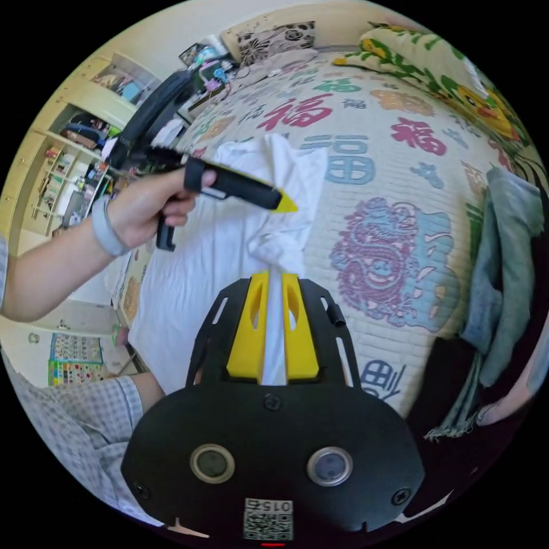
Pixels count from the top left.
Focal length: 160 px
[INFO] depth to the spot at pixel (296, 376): 0.06 metres
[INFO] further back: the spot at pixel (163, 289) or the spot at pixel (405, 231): The spot at pixel (163, 289)
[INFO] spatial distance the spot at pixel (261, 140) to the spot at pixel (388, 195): 0.32 metres
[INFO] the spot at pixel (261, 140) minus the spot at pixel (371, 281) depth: 0.14 metres
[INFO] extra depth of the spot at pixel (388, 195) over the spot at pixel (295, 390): 0.14 metres
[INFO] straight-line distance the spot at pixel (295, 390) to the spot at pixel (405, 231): 0.22 metres
